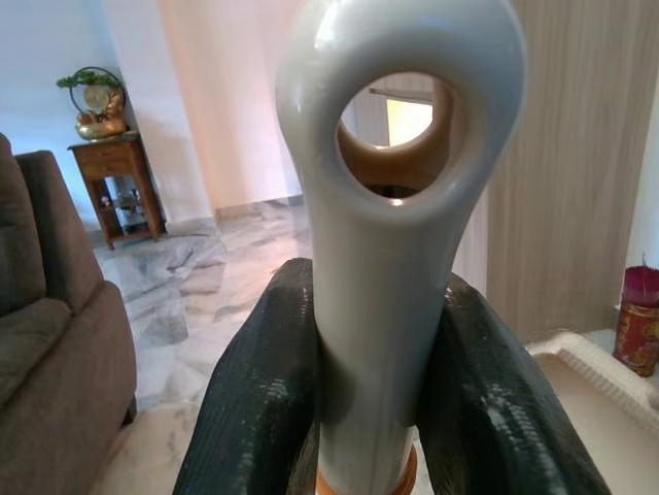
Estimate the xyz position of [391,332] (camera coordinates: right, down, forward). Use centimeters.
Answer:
(0.8, 1.3, 6.1)

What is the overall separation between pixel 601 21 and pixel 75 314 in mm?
1324

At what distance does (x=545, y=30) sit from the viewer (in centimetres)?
92.0

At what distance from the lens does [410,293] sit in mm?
58

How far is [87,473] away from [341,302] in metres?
1.069

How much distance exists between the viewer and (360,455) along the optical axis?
81 mm

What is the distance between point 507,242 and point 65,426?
1.087 m

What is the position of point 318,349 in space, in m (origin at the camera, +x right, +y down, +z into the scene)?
(-0.003, 0.017, 0.069)

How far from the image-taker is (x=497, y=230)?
3.555 ft

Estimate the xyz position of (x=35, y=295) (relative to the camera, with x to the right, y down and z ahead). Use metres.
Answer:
(-0.619, 0.103, 0.861)

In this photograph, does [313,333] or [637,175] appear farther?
[637,175]

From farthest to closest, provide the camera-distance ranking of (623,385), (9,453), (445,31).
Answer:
1. (623,385)
2. (9,453)
3. (445,31)

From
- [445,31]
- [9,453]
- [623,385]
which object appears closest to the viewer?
[445,31]

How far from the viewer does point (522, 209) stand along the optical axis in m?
1.070

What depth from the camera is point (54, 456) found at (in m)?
0.807

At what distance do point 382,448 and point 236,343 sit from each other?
3.4cm

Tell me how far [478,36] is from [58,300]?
1033mm

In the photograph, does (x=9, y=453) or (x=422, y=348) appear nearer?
(x=422, y=348)

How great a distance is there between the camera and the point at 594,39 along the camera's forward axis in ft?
3.084

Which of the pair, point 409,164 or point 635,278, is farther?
point 635,278

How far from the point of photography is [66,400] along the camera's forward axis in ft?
2.726

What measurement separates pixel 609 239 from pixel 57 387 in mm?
1365

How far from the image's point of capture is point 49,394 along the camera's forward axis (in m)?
0.807
